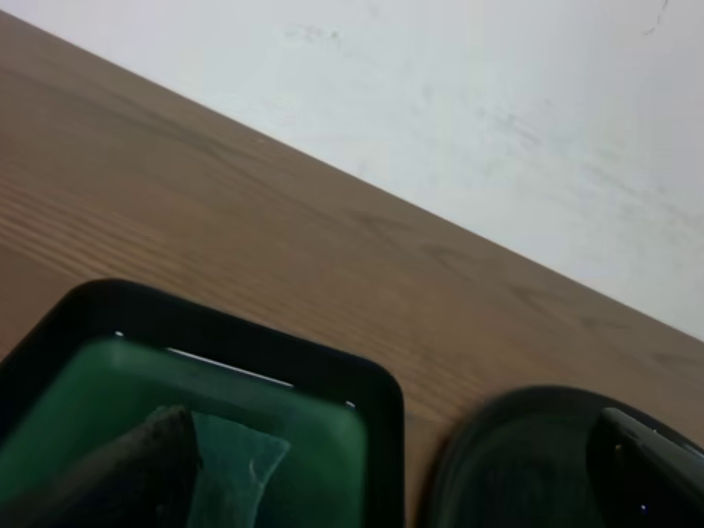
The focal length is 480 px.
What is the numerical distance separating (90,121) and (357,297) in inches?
12.31

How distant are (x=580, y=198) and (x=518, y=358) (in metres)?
0.251

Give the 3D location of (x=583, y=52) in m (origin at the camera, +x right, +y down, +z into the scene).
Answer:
(0.248, -0.227, 0.488)

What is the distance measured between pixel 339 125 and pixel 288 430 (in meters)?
0.402

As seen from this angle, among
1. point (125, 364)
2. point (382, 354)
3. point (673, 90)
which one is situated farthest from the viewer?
point (673, 90)

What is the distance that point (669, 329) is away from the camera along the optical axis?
2.032ft

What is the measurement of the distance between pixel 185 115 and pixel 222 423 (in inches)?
17.17

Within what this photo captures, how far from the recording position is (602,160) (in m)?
0.538

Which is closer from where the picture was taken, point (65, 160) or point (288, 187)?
point (65, 160)

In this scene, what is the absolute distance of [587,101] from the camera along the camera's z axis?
20.12 inches

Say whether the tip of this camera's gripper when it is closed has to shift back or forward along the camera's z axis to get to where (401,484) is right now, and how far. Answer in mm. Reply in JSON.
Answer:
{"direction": "forward", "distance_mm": 139}

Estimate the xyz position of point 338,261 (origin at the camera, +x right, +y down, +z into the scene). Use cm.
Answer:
(-1.2, -0.2, 44.6)

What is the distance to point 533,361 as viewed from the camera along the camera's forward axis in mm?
434

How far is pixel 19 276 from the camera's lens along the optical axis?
0.989 ft

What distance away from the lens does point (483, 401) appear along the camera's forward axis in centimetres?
36.6

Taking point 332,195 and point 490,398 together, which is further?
point 332,195

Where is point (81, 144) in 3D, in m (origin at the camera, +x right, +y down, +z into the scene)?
(-0.239, -0.106, 0.441)

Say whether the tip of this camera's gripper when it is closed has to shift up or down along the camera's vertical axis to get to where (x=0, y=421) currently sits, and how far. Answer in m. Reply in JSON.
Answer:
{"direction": "down", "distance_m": 0.036}

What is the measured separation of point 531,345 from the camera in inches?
17.96

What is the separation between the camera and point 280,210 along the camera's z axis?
0.479m

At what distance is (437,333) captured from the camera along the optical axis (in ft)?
1.361

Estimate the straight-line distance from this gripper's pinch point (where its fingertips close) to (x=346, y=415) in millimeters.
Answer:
212

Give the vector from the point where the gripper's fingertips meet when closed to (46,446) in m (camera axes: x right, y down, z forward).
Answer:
(-0.148, 0.051, 0.136)

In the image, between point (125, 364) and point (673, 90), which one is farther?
point (673, 90)

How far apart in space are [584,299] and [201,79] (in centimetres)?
54.5

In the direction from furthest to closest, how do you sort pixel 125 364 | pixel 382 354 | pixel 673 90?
1. pixel 673 90
2. pixel 382 354
3. pixel 125 364

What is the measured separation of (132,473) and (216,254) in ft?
1.063
